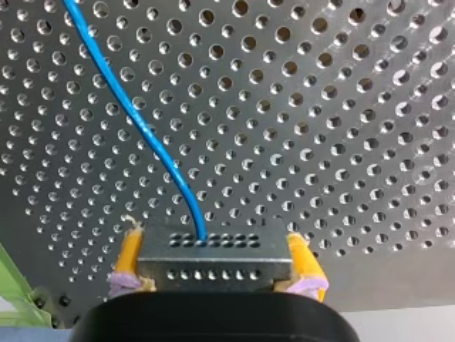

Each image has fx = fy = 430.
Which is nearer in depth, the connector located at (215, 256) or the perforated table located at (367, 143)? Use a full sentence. Measured from the camera, the closer of the connector located at (215, 256) and the perforated table located at (367, 143) is the connector.
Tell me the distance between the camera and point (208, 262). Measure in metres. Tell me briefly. The distance from the camera to point (208, 262) is 0.112 m.
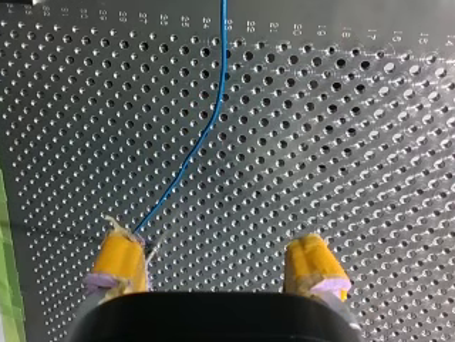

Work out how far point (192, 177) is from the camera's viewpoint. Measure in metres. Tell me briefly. The photo places point (192, 177) at a depth of 0.459 m.
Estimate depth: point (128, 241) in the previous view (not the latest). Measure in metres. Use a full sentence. Point (128, 241) in the previous view (not the latest) sits 0.126 m from the camera.
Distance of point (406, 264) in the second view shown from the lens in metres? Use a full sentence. Point (406, 264) in the second view shown appears at a camera distance of 0.446 m.
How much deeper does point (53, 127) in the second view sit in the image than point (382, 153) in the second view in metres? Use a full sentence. Compared with point (382, 153) in the second view, point (53, 127) in the second view is farther from the lens by 0.066 m.
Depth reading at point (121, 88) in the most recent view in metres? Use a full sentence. The z-distance from the camera to point (121, 88) in the most recent view is 0.430 m.
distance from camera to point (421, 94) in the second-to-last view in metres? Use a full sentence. The estimated depth of point (421, 94) in the second-to-last view from the camera is 0.257 m.
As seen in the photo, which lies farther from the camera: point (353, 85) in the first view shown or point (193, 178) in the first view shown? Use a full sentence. When point (353, 85) in the first view shown and point (193, 178) in the first view shown are compared by camera distance, the farther is point (193, 178) in the first view shown.
